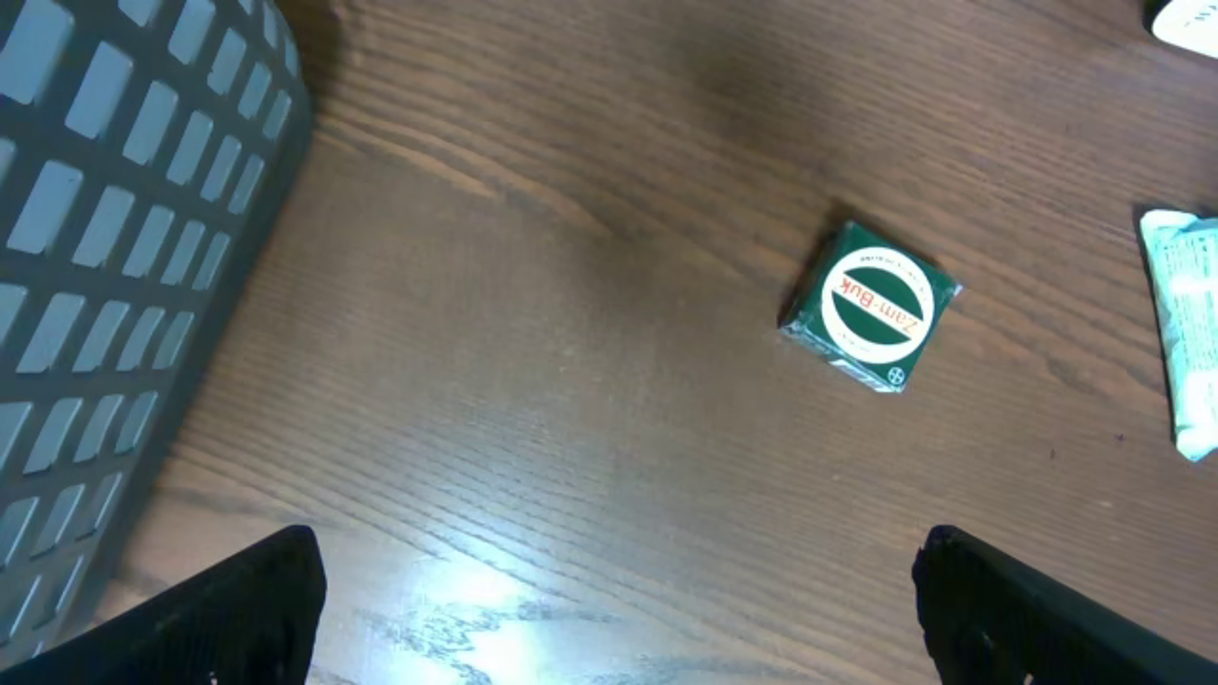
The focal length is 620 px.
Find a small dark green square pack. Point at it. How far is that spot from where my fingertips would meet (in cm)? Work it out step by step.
Where the fingertips would meet: pixel (606, 562), depth ≈ 9.5 cm
Small dark green square pack: pixel (864, 314), depth ≈ 29.8 cm
Forward = object depth - fingertip depth = 29.8 - 9.5 = 20.3 cm
Right of the fingertips ≈ 12.2 cm
Down from the fingertips ≈ -4.8 cm
Distance = √(forward² + right² + down²) = √(20.3² + 12.2² + (-4.8)²) = 24.2 cm
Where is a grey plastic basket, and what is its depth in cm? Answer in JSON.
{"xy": [158, 120], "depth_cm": 19.9}
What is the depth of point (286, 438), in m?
0.310
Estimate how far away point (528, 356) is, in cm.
31.7
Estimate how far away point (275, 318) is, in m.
0.314
